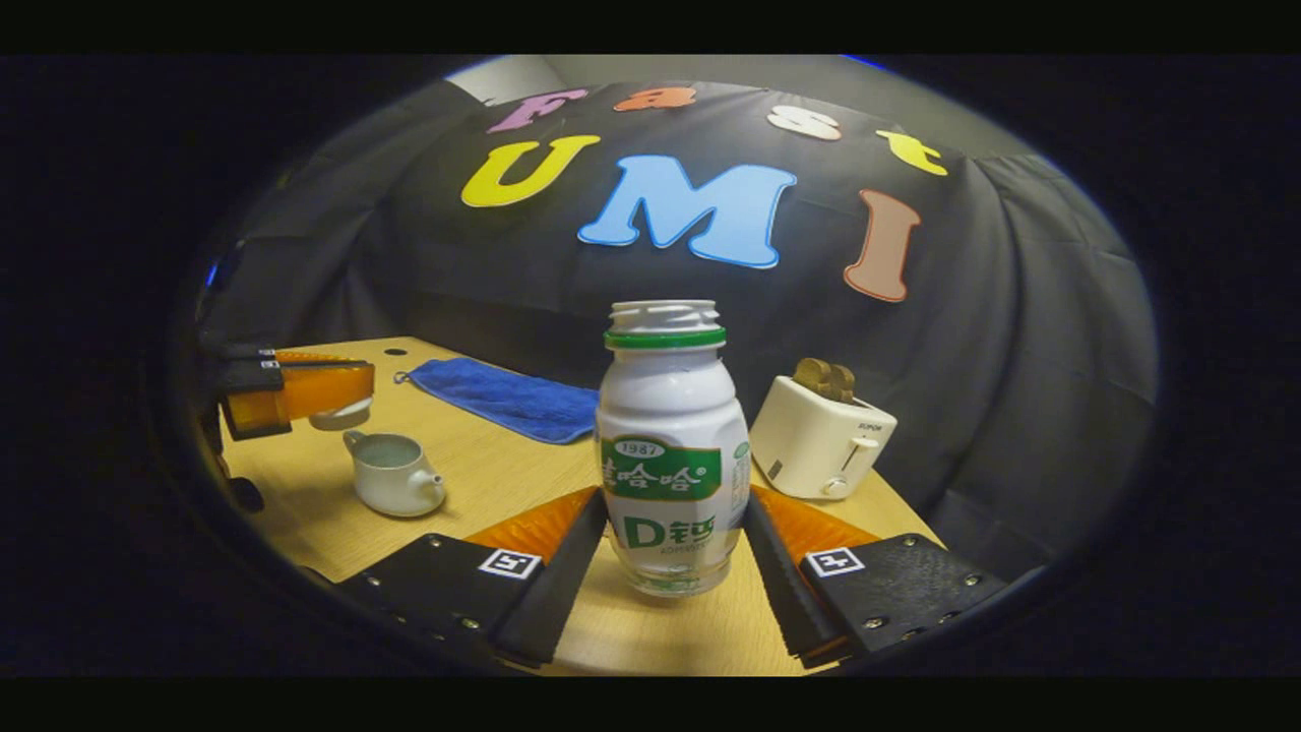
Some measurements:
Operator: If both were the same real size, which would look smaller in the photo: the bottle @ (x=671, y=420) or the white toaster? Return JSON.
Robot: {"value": "the white toaster"}
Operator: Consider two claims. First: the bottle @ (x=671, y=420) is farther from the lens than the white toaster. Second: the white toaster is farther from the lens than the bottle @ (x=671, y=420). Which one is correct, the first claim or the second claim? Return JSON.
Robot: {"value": "the second claim"}
